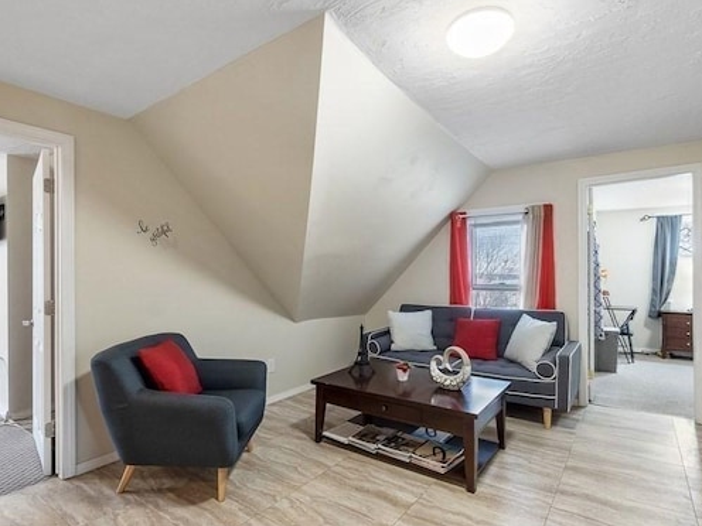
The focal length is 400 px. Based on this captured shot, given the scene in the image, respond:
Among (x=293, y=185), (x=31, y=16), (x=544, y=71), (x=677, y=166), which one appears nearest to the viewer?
(x=31, y=16)

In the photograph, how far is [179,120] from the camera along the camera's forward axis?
2.57m

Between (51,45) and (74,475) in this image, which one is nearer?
(51,45)

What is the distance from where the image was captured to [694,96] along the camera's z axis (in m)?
2.40

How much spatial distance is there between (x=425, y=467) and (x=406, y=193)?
2059mm

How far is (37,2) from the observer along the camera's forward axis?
1599 millimetres

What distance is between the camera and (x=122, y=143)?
2710mm

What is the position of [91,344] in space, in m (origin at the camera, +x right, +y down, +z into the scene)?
(-1.61, 0.51, 2.52)

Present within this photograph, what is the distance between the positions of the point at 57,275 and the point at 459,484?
264 centimetres

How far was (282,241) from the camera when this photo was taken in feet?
10.00

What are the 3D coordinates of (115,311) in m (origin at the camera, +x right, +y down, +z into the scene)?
(-1.53, 0.32, 2.64)

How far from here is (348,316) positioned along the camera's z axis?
472 cm

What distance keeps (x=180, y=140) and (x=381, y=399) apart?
2.16 m

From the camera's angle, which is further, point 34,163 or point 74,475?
point 34,163

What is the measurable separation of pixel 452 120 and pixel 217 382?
2431mm

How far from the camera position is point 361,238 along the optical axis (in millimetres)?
3429

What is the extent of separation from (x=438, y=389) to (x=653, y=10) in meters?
2.25

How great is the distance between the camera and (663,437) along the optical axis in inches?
113

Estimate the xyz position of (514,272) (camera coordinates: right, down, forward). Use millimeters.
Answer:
(1744, 100, 4213)

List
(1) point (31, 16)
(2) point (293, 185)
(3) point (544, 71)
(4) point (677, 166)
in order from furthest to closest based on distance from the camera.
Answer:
(4) point (677, 166) → (2) point (293, 185) → (3) point (544, 71) → (1) point (31, 16)

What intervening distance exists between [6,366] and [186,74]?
302 cm

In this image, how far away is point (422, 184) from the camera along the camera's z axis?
11.1ft
